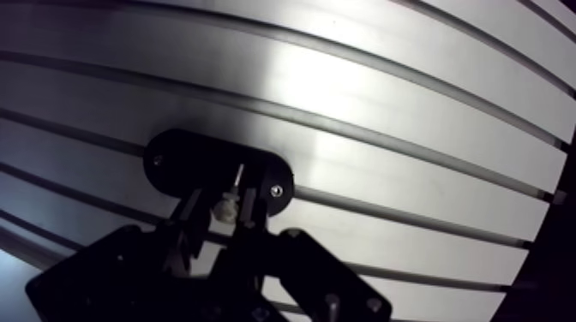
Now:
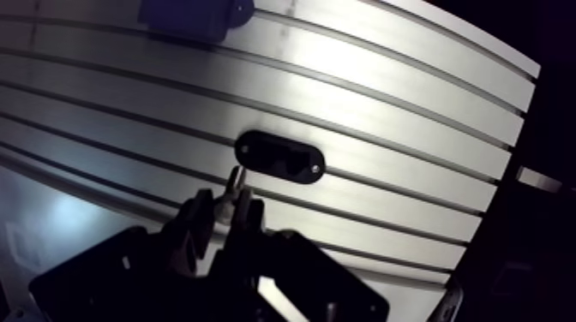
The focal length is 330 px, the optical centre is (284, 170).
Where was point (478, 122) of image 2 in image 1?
[525, 109]
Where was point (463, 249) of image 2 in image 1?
[501, 296]
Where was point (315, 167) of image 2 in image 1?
[276, 188]
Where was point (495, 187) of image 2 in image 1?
[547, 204]
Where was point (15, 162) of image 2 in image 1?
out of view
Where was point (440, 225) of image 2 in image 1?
[472, 266]
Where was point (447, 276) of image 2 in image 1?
out of view
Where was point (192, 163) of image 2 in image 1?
[90, 186]
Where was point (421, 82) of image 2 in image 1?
[444, 43]
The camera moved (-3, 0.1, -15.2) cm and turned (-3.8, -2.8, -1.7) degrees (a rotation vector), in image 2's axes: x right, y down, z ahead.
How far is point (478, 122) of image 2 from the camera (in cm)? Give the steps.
Same point in image 1: (525, 109)
Lens distortion: too large to triangulate
Depth ≈ 35.3 cm
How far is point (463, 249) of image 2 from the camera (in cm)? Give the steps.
Same point in image 1: (501, 296)
Lens distortion: too large to triangulate
Depth ≈ 41.7 cm
